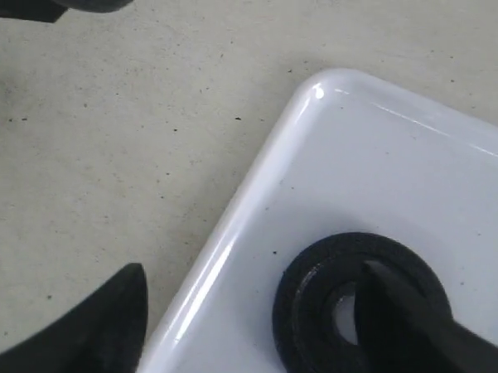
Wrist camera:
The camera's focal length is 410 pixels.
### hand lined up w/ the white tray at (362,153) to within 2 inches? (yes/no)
No.

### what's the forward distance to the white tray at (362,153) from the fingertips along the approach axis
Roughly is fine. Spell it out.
Six inches.

